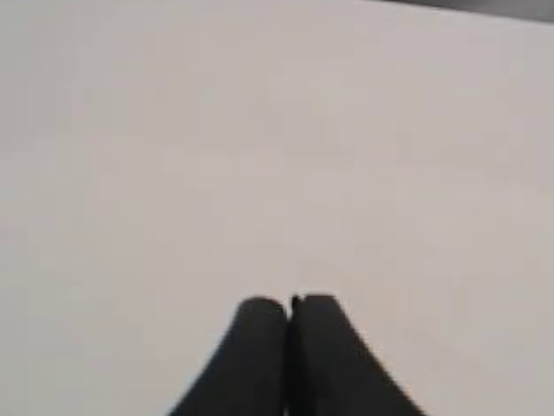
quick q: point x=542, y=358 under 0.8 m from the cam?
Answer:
yep
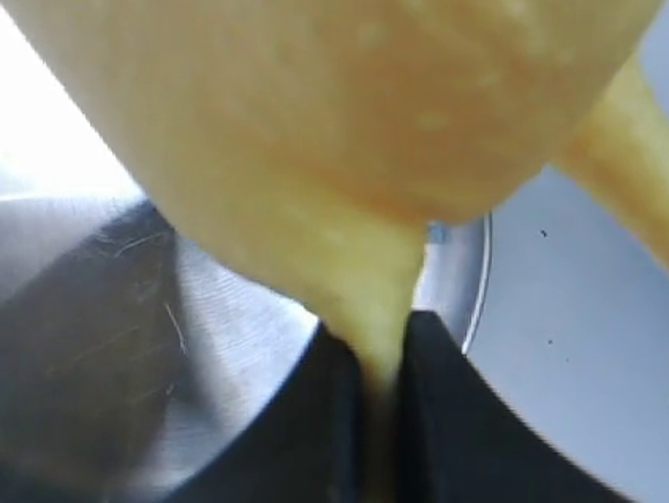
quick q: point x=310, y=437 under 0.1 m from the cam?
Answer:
yep
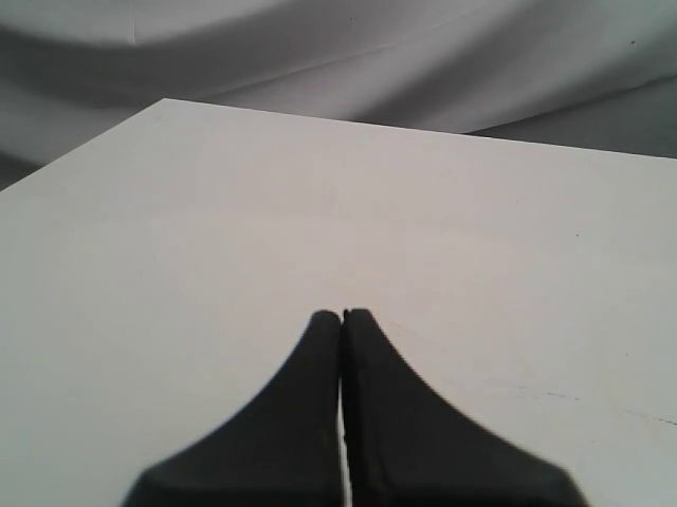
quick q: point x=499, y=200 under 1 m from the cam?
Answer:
yep
